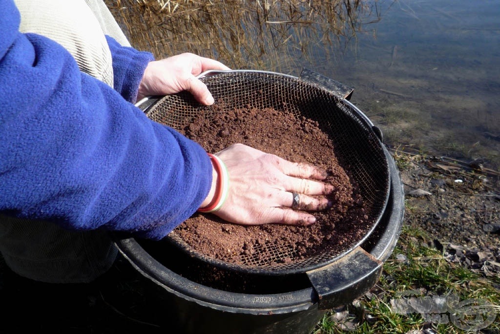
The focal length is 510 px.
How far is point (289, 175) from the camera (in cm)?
73.6
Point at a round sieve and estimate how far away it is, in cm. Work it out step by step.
Location: (299, 104)
Edges: (201, 80), (379, 218)
Span in pixels = √((379 − 201)² + (218 − 80)²) = 225 px
Physical span ≈ 35.1 cm
Depth = focal length × physical span ÷ span in pixels = 510 × 35.1 ÷ 225 = 79.6 cm
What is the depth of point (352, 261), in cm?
60.0
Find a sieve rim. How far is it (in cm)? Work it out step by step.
Location: (297, 264)
Edges: (271, 274), (295, 77)
Span in pixels = √((295 − 271)² + (274 − 77)²) = 198 px
Physical span ≈ 23.7 cm
Depth = focal length × physical span ÷ span in pixels = 510 × 23.7 ÷ 198 = 61.0 cm
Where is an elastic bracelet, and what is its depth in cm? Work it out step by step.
Location: (219, 186)
Edges: (215, 210), (221, 160)
Span in pixels = √((221 − 215)² + (210 − 160)²) = 50 px
Physical span ≈ 6.5 cm
Depth = focal length × physical span ÷ span in pixels = 510 × 6.5 ÷ 50 = 66.3 cm
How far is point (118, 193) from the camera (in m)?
0.533
